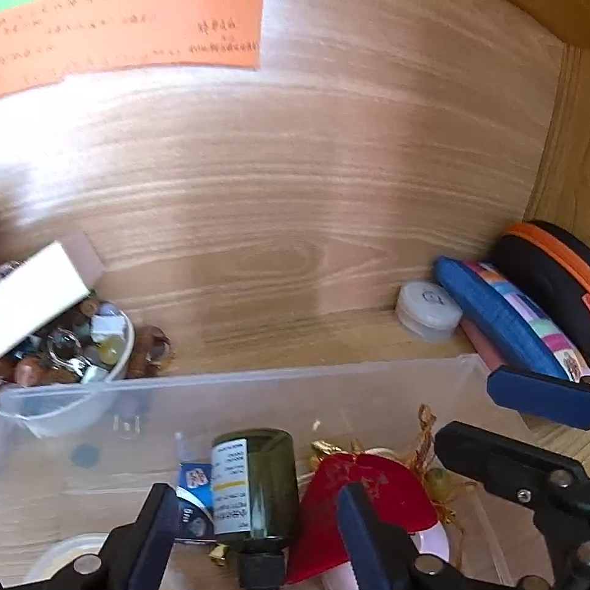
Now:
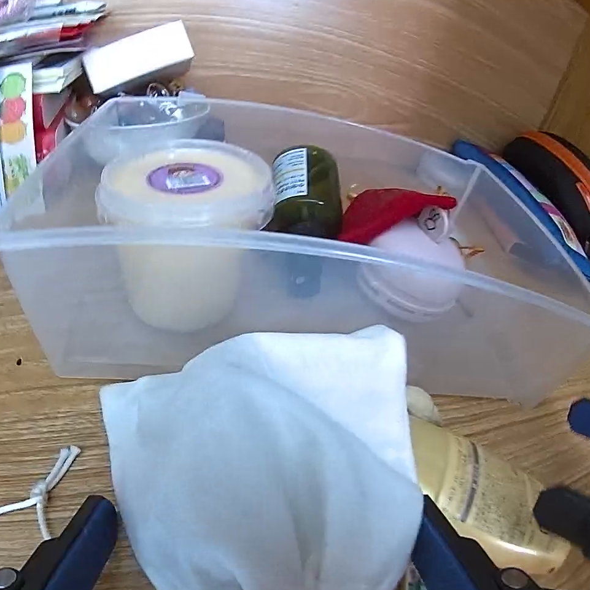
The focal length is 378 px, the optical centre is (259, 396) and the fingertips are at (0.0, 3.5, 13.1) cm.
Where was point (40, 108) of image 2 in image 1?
out of view
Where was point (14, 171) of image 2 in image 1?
out of view
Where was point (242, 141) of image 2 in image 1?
[171, 417]
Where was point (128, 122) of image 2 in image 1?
[39, 411]
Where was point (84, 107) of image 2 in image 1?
out of view
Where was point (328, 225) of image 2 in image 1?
[285, 525]
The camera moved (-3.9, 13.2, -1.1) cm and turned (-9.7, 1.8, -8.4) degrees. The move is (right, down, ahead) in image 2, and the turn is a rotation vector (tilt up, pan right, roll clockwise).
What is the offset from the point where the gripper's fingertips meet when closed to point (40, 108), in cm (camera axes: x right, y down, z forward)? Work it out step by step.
Same point in image 1: out of view, so can't triangulate
Estimated depth ~ 14.8 cm
Right of the camera ~ -13.2 cm
Down from the camera ~ -17.5 cm
Offset = (right, down, depth) - fingertips = (-13.2, -17.5, 14.8) - (0.0, 3.5, 13.1) = (-13.2, -21.0, 1.7) cm
Would the fingertips close on that exact spot? no
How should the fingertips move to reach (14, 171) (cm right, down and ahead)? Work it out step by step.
Same point in image 1: out of view, so can't triangulate
Estimated depth ~ 16.9 cm
Right of the camera ~ -15.5 cm
Down from the camera ~ -14.3 cm
Offset = (right, down, depth) - fingertips = (-15.5, -14.3, 16.9) - (0.0, 3.5, 13.1) = (-15.5, -17.8, 3.8) cm
Would the fingertips close on that exact spot? no
